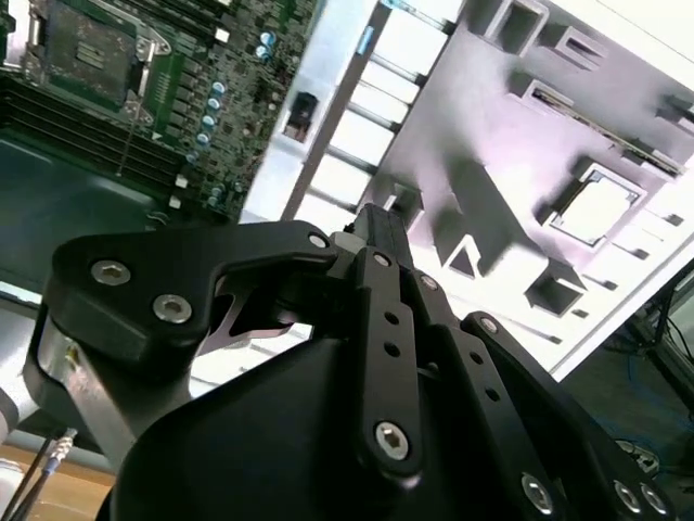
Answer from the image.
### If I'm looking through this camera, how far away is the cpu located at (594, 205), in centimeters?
34.9

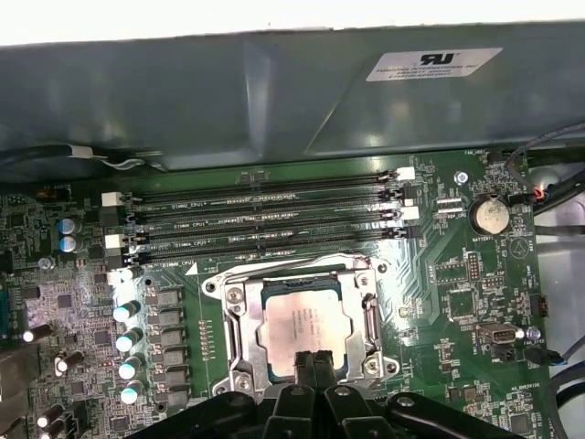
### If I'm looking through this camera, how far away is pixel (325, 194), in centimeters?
20.0

